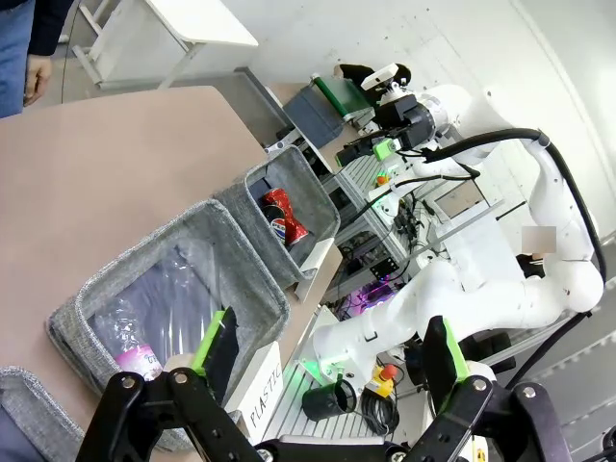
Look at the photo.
Between pixel <248, 204> and pixel <586, 132>, the one that comes first in depth is pixel <248, 204>.
From the viewpoint of this photo, pixel <165, 184> is 1.9 feet away.
In camera coordinates, pixel <587, 106> has a depth of 7.2 feet.
For pixel <257, 351> versus pixel <391, 25>, the deeper object is pixel <391, 25>.
Along the camera's viewing axis, pixel <144, 21> is 4.7 feet out.
